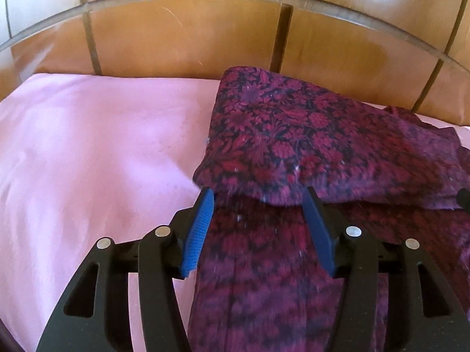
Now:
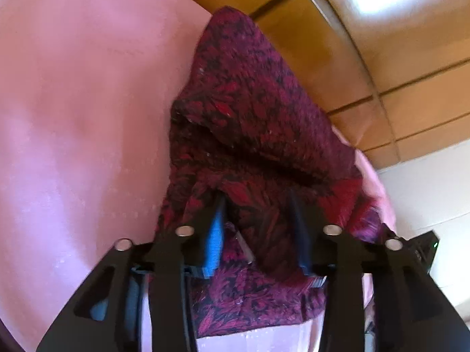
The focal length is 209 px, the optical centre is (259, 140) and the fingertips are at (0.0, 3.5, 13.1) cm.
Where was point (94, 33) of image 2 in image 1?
[129, 146]
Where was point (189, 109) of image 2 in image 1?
[201, 180]
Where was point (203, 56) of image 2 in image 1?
[211, 126]
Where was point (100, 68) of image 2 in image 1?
[139, 171]
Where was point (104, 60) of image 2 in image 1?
[141, 164]
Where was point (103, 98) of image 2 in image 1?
[144, 192]
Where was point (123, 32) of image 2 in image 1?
[152, 137]
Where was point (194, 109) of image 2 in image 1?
[204, 178]
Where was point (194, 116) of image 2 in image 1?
[207, 184]
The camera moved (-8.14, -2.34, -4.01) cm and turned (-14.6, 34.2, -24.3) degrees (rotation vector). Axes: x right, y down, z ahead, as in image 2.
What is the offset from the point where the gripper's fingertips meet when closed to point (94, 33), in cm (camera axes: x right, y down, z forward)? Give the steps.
Same point in image 1: (129, 146)
Lens distortion: noticeable, but triangulation still works here
With the camera's turn undone = (129, 146) rotated by (14.6, -34.2, 24.3) degrees = (-203, -109)
Shift in x = -203 - 94 = -297 px
Pixels from centre = -203 - 259 = -462 px
Depth = (focal length * move right - pixels from centre * move ahead) / shift = (209 * (-8.14) - (-462) * (-4.01)) / (-297) = (-1701.26 - 1852.62) / (-297) = -3553.88 / (-297) = 12.0 cm
Right of the camera ≈ -14.3 cm
Down from the camera ≈ -9.3 cm
From the fingertips = (right, down, depth) - fingertips = (-14.3, -9.3, 12.0) - (0.0, 3.5, 13.1) = (-14.3, -12.8, -1.1) cm
Is that point where the fingertips would close? no
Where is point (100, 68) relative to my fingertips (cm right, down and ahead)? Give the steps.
Same point in image 1: (139, 171)
Lens distortion: noticeable, but triangulation still works here
With the camera's turn undone = (139, 171) rotated by (14.6, -34.2, 24.3) degrees = (-172, -34)
Shift in x = -172 - 100 = -272 px
Pixels from centre = -172 - 259 = -431 px
Depth = (focal length * move right - pixels from centre * move ahead) / shift = (209 * (-8.14) - (-431) * (-4.01)) / (-272) = (-1701.26 - 1728.31) / (-272) = -3429.57 / (-272) = 12.6 cm
Right of the camera ≈ -12.9 cm
Down from the camera ≈ -5.8 cm
From the fingertips = (right, down, depth) - fingertips = (-12.9, -5.8, 12.6) - (0.0, 3.5, 13.1) = (-12.9, -9.3, -0.5) cm
Is that point where the fingertips would close? no
